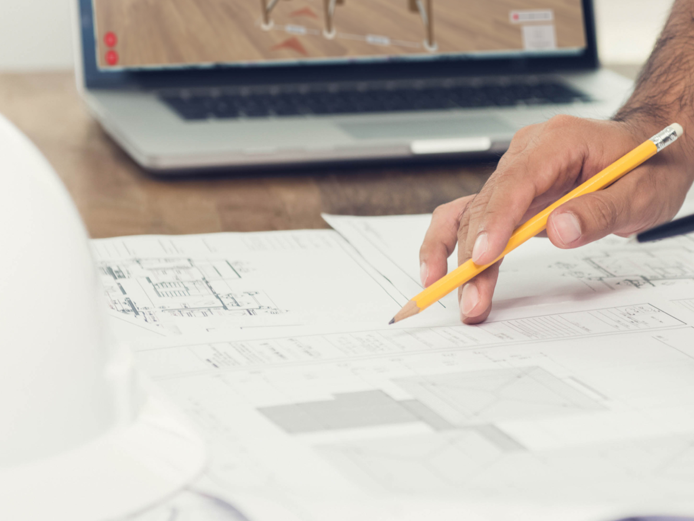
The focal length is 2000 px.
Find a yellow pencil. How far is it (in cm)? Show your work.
Location: (542, 220)
Opposite edges: (391, 320), (681, 127)
Apparent span = √((681 − 391)² + (320 − 127)²) = 348 px
Actual span ≈ 16.9 cm
Depth = focal length × actual span ÷ apparent span = 2000 × 16.9 ÷ 348 = 97.1 cm
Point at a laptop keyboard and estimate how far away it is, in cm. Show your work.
Location: (363, 97)
Opposite edges: (161, 100), (584, 94)
Apparent span = √((584 − 161)² + (100 − 94)²) = 423 px
Actual span ≈ 28.6 cm
Depth = focal length × actual span ÷ apparent span = 2000 × 28.6 ÷ 423 = 135.2 cm
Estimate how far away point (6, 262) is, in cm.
77.6
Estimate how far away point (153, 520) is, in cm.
77.5
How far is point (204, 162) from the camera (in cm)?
121.6
